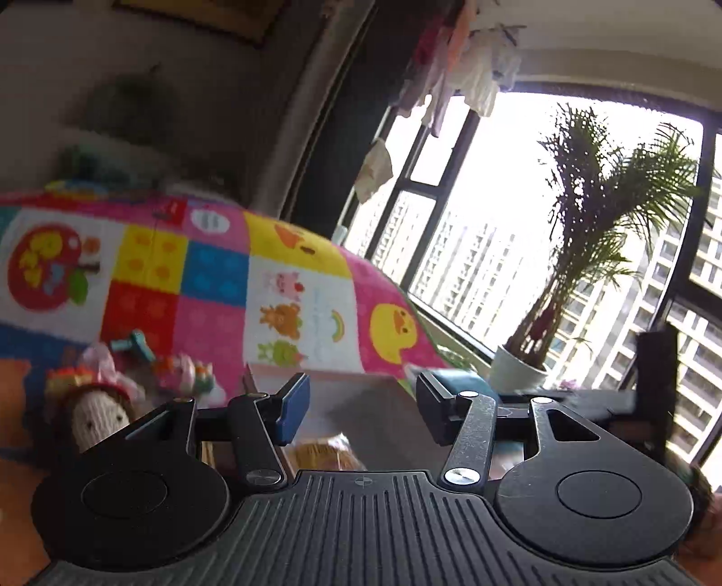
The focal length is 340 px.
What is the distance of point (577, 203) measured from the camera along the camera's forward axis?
149.3 centimetres

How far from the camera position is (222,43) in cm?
93.1

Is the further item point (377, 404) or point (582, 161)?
point (582, 161)

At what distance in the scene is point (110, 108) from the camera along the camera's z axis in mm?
761

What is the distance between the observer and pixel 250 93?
107.9 cm

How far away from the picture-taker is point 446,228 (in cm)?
274.8

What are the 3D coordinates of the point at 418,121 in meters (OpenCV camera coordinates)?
(0.576, -1.806, 3.099)

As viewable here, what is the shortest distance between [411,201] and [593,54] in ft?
7.133

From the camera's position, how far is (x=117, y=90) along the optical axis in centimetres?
76.1

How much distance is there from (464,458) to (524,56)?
302.0 cm

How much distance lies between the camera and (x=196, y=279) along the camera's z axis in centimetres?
42.8

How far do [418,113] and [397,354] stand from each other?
2.565m

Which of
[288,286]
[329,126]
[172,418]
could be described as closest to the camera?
[172,418]

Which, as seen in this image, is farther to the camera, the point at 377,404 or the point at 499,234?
the point at 499,234

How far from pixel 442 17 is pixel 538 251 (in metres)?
1.656

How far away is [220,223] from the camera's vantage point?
518 mm

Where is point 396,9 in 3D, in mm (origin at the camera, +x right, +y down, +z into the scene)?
(120, -1004, 850)

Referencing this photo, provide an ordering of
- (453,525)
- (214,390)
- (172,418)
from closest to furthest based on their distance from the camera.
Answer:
(453,525) → (172,418) → (214,390)

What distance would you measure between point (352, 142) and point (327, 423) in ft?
3.124

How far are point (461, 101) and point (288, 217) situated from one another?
2545 millimetres

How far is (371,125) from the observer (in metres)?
1.068

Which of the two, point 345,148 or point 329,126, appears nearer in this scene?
point 329,126

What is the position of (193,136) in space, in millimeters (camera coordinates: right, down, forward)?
(-618, -592, 1026)
